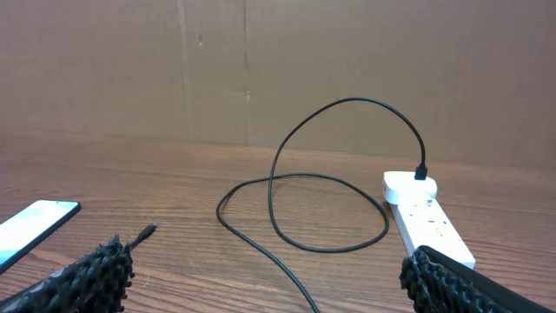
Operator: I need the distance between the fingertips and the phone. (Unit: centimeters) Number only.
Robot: 44.3
